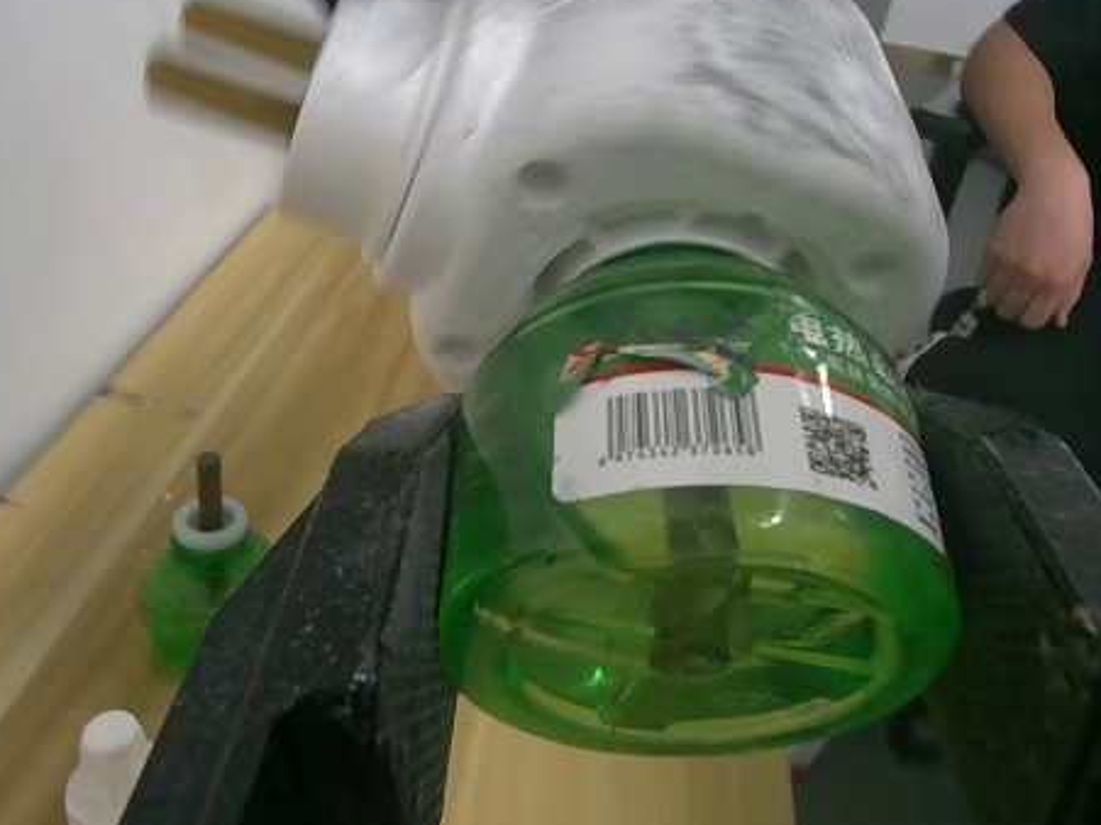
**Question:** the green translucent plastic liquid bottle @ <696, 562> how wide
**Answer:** 3.5 centimetres

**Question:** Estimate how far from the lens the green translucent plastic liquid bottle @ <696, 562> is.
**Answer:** 6.1 centimetres

